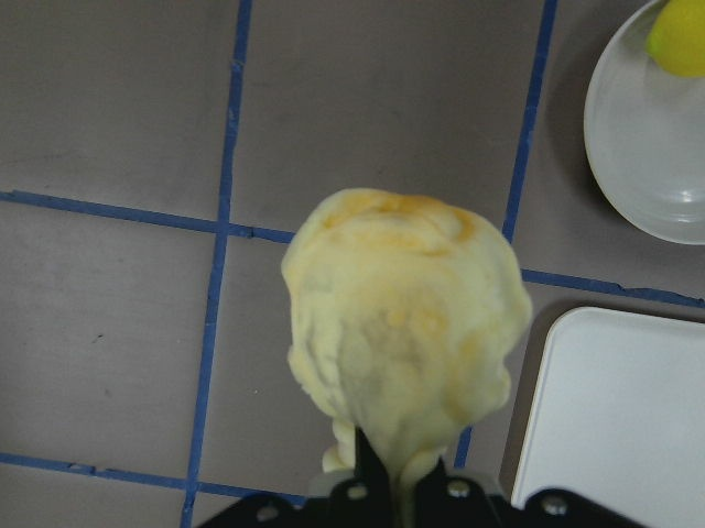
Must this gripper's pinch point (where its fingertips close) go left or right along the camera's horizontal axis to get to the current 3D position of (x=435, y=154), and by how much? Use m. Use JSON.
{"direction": "right", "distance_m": 0.055}

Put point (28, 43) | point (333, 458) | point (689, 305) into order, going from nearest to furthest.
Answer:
point (333, 458) → point (28, 43) → point (689, 305)

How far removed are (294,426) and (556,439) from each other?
0.777 ft

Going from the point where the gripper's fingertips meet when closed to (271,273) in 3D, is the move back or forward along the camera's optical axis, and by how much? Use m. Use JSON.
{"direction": "forward", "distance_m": 0.276}

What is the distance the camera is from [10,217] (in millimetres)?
423

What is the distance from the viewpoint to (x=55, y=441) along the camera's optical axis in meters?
0.458

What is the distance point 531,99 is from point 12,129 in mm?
421

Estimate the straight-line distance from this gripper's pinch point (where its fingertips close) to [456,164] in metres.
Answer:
0.306

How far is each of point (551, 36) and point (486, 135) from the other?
3.60 inches

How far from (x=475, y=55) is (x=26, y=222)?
15.43 inches

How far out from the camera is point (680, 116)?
16.36 inches

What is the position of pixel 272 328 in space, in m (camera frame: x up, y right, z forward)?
(-0.056, -0.071, 0.444)

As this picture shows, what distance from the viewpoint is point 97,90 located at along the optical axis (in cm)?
40.9

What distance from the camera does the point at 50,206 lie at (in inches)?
16.65

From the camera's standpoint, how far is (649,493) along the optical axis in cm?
47.2

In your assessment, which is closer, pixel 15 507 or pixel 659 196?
pixel 659 196

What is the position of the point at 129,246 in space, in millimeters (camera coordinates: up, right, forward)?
(14, -189, 430)

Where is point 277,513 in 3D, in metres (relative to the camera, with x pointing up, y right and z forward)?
(-0.051, -0.016, 0.105)

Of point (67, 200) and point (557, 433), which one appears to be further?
point (557, 433)

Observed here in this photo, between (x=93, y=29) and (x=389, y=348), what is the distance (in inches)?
15.90

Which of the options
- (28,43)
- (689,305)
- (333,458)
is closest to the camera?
(333,458)

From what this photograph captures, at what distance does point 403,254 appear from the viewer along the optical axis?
0.432 ft

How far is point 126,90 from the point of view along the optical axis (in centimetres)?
41.0

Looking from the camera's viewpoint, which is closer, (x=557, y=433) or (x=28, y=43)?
(x=28, y=43)

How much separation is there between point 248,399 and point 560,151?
0.341 m

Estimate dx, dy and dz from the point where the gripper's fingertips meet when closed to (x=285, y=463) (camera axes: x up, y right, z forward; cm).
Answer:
(-12.4, -7.4, 30.5)

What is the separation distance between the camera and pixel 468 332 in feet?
0.419
